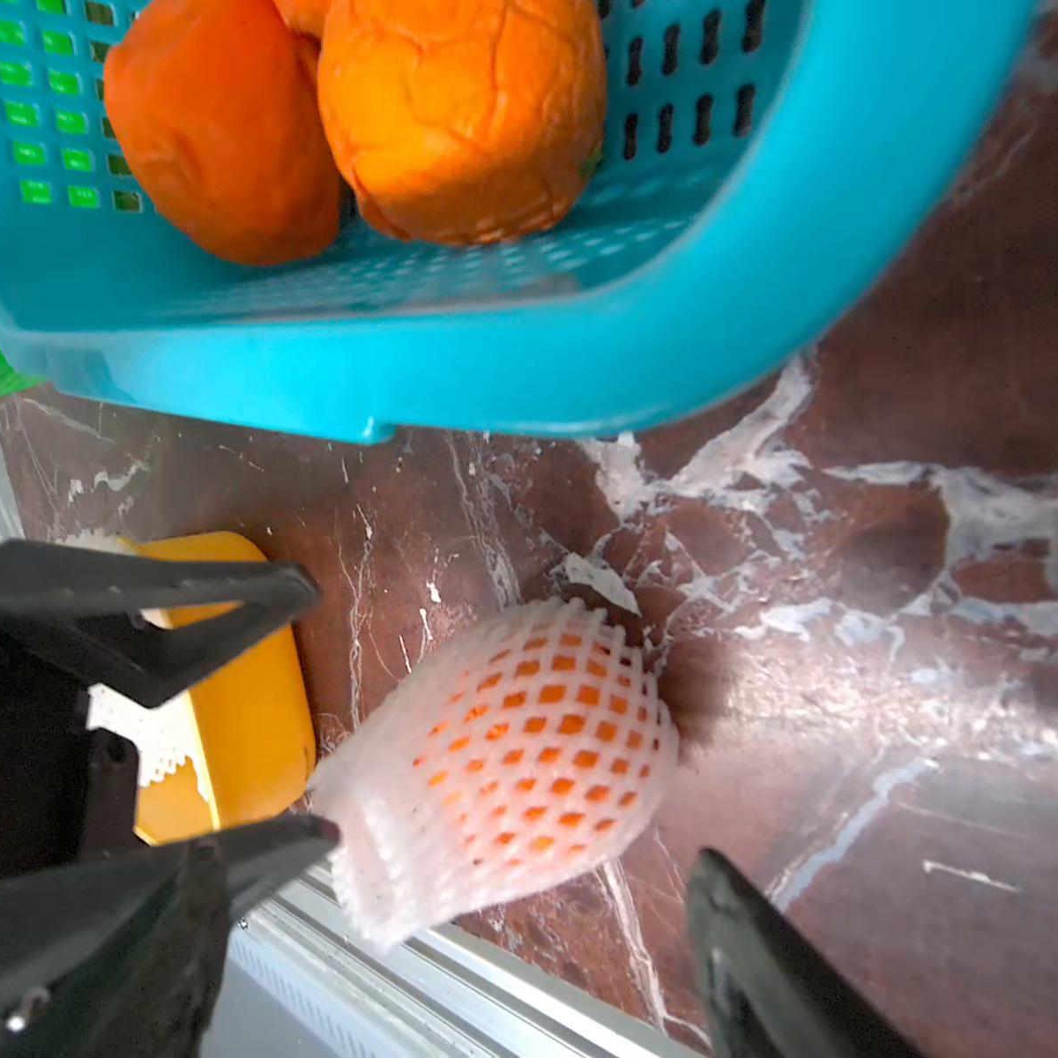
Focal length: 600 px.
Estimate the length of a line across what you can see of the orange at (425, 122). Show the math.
Real span ≈ 6.1 cm
Opposite edges: (324, 122), (604, 122)
Span in the image = 604 − 324 = 280 px
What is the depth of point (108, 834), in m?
0.163
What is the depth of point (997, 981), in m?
0.136
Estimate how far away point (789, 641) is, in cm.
15.2
